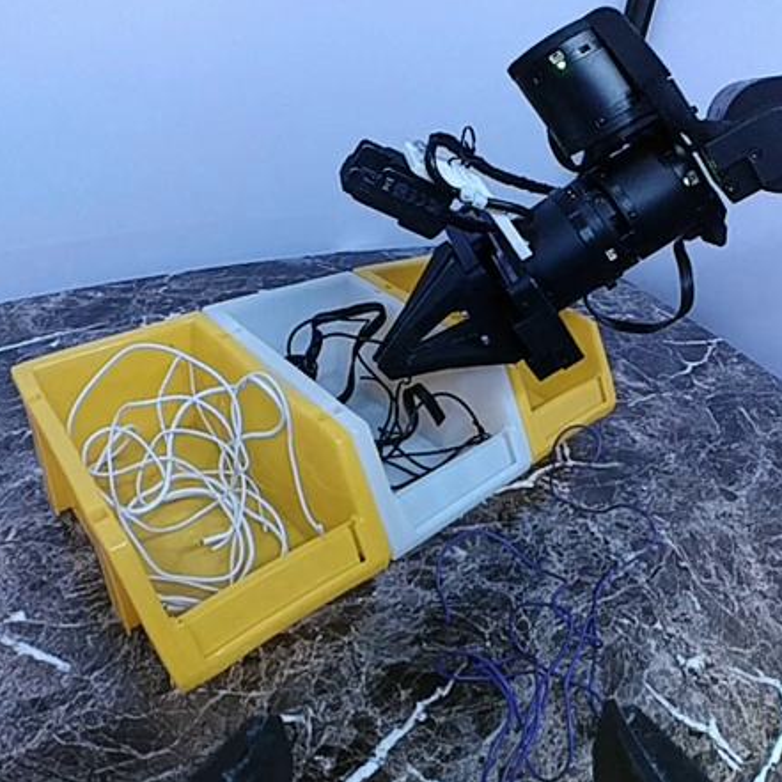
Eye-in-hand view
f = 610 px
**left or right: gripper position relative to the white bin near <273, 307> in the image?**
right

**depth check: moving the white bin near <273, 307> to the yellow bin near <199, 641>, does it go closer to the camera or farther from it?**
closer

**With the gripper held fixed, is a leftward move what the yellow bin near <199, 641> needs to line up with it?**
no

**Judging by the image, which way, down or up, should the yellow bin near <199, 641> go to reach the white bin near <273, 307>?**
up

